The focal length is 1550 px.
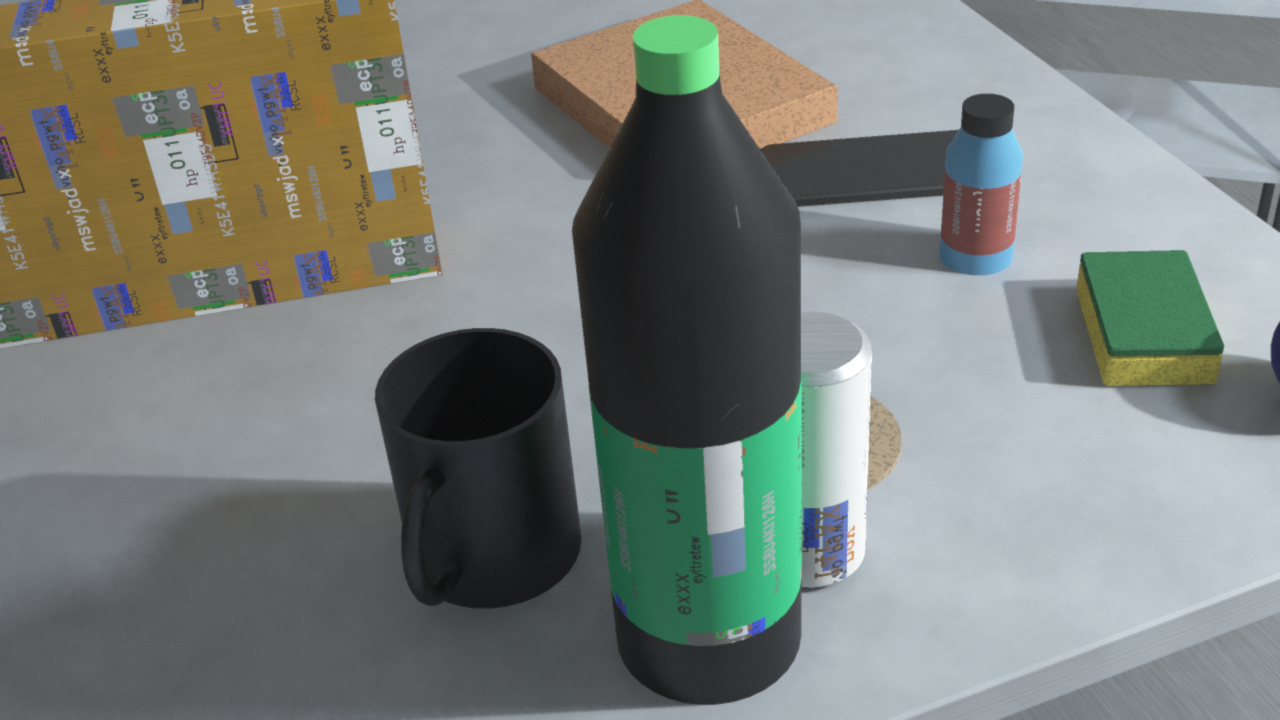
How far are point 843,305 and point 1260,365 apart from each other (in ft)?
0.780

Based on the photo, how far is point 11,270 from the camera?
92.6 cm

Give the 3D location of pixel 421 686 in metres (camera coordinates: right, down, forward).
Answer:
(-0.102, 0.152, 0.722)

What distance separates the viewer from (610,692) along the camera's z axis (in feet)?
2.334

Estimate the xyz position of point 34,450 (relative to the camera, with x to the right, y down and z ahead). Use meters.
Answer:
(-0.344, 0.051, 0.877)

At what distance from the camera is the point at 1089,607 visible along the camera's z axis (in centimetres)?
73.3

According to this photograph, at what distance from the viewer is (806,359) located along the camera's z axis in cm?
68.0

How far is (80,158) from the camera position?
0.892 meters

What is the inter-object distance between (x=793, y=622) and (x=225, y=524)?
0.313m

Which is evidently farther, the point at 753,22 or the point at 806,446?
the point at 753,22

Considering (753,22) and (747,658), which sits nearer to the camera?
(747,658)

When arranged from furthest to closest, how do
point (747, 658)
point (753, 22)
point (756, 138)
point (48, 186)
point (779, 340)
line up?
point (753, 22) → point (756, 138) → point (48, 186) → point (747, 658) → point (779, 340)

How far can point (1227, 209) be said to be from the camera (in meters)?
0.990

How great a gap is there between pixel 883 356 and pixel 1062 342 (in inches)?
4.08

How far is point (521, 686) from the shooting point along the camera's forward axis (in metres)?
0.718

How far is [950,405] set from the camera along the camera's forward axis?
33.70 inches

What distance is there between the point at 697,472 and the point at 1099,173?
53.4 cm
